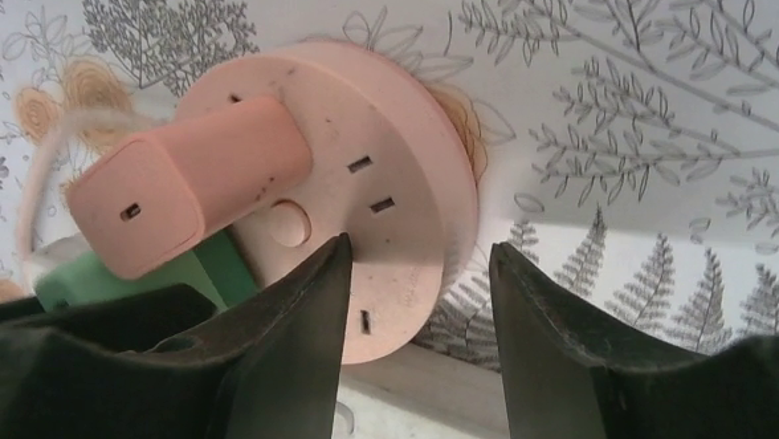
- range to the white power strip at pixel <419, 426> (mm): 163
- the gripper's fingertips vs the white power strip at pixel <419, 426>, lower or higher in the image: higher
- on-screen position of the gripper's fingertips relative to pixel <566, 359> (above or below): above
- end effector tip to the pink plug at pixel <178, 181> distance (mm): 68
